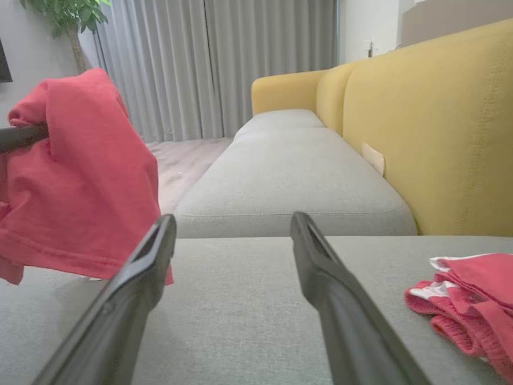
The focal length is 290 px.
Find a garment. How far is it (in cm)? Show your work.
Location: (78, 188)
Endpoints: (38, 267), (117, 90)
Size in the image = sqrt((117 - 38)^2 + (267 - 90)^2) = 194 px
True size ≈ 16.1 cm
Distance from the camera = focal length * true size / size in the image = 290 * 16.1 / 194 = 24.1 cm
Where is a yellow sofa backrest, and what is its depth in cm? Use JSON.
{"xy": [483, 125], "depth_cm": 44.9}
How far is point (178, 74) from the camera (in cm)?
363.0
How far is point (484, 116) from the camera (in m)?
0.446
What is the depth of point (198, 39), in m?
3.436
